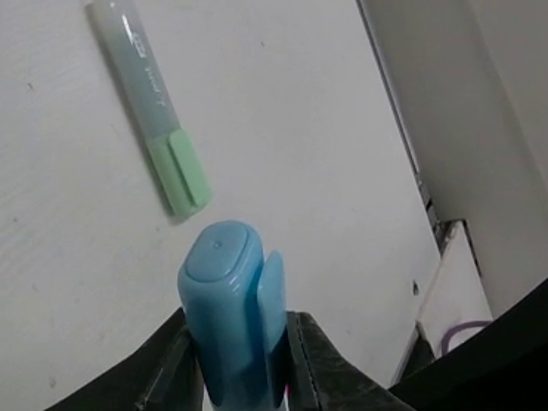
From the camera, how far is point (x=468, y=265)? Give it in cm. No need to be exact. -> 72
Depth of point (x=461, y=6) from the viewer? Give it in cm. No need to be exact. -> 61
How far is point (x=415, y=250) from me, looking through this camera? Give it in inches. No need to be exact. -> 24
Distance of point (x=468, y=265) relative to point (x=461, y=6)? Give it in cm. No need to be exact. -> 30
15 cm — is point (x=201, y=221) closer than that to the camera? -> no
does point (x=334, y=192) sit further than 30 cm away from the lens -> yes
